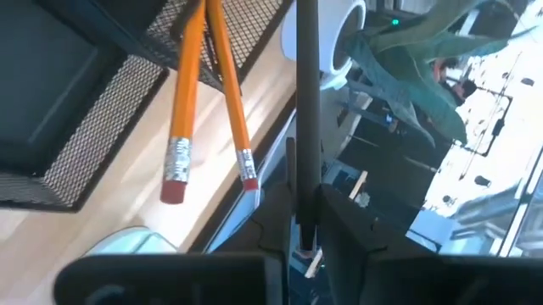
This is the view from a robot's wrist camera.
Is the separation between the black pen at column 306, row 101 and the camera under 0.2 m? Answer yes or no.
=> yes
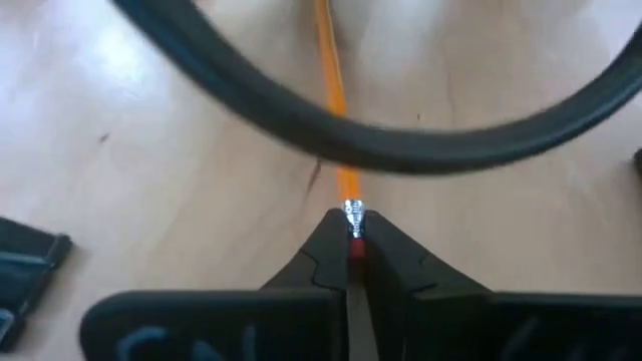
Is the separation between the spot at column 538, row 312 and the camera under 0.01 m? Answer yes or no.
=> no
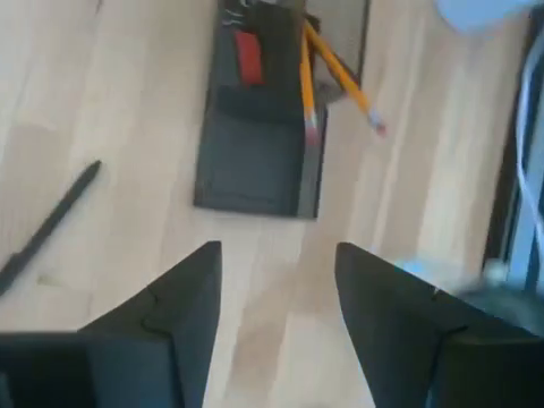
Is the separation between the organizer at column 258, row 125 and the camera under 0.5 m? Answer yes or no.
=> yes
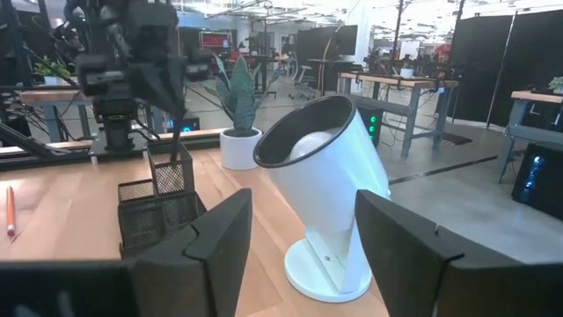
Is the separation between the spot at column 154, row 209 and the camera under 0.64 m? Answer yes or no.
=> yes
